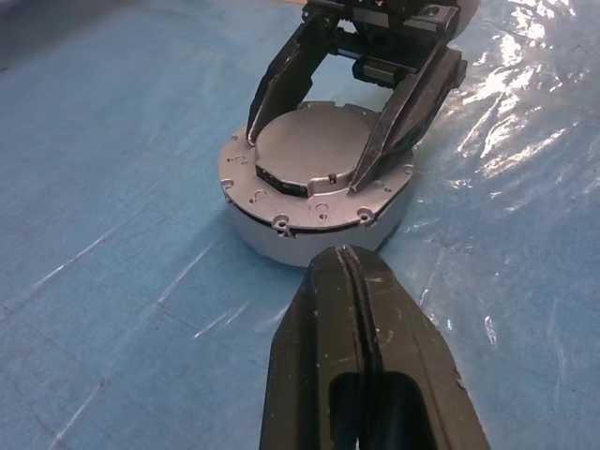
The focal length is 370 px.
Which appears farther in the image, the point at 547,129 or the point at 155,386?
the point at 547,129

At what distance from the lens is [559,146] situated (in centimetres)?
22.8

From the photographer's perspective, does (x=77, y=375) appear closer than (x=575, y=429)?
No

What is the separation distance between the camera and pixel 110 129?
280 mm

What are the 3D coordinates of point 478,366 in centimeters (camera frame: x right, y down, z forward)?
(7.2, 5.6, 14.8)

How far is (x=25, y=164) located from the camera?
262 mm

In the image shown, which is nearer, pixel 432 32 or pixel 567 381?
pixel 567 381

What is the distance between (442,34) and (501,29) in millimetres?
225

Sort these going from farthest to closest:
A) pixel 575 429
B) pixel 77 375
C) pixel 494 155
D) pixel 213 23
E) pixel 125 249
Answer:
pixel 213 23 → pixel 494 155 → pixel 125 249 → pixel 77 375 → pixel 575 429

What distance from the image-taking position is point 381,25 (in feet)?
0.584

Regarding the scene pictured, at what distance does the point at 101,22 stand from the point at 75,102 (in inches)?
7.22

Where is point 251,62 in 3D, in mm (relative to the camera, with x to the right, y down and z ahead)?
(-44, -149, 330)

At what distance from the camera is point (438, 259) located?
0.600 feet

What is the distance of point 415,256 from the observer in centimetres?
18.5

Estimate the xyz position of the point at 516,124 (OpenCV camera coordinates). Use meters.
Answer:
(0.144, -0.070, 0.246)

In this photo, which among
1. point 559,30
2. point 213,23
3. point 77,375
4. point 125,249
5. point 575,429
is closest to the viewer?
point 575,429

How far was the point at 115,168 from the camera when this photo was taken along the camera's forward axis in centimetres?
25.0

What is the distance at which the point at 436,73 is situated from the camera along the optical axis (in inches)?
6.54

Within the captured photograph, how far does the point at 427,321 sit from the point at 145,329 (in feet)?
0.468

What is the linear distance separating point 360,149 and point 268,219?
0.179ft

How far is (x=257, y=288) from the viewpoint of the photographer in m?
0.181

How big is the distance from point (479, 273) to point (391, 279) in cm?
12.0

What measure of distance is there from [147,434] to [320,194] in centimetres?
12.0
